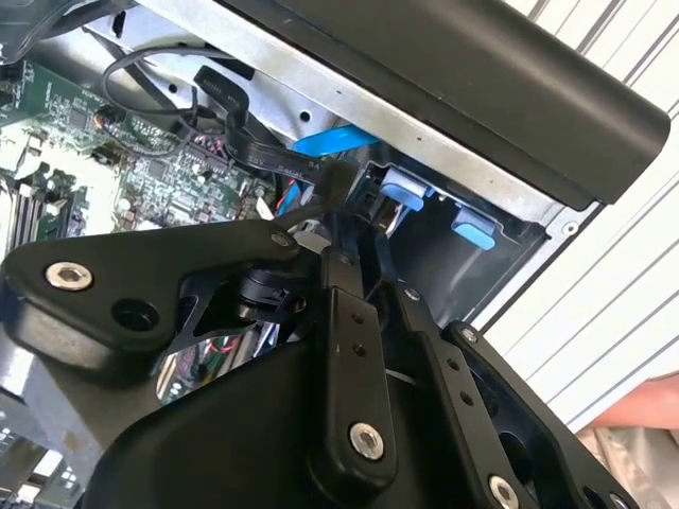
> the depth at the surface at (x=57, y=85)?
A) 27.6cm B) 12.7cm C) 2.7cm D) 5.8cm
A
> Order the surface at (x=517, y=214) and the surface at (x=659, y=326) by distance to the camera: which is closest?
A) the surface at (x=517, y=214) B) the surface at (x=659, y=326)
A
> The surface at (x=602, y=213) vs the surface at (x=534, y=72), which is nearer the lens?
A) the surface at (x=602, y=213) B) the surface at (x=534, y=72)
B
